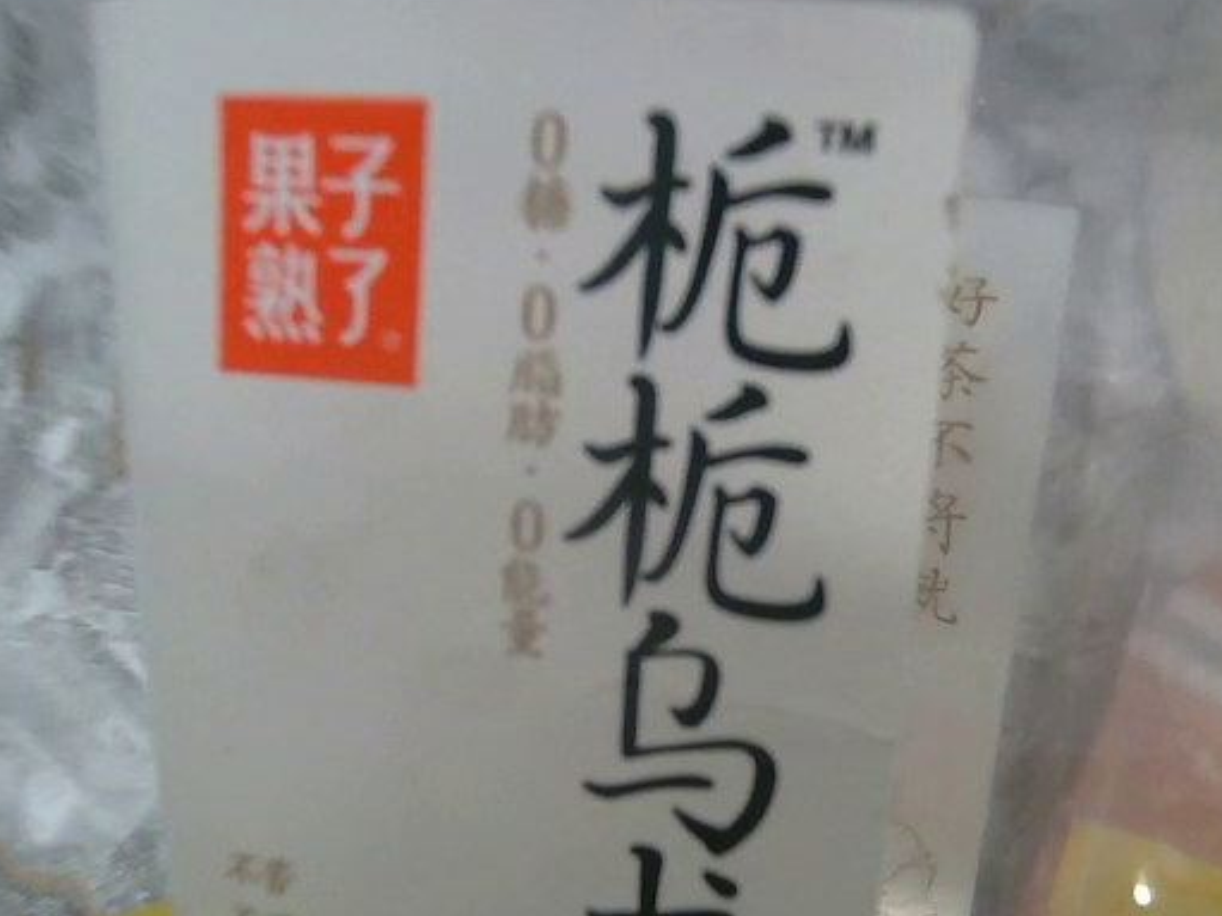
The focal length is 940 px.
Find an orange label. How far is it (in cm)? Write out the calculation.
Pixel: (321, 171)
Edge pixels: (318, 377), (324, 100)
Size in pixels = sqrt((324 - 318)**2 + (377 - 100)**2) = 277 px
Physical size ~ 1.4 cm
Distance from the camera = focal length * physical size / size in pixels = 940 * 1.4 / 277 = 4.8 cm
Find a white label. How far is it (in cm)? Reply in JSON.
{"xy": [520, 290], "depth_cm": 4.7}
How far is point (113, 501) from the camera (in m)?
0.19
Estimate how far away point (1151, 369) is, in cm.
21.2
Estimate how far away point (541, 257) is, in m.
0.05
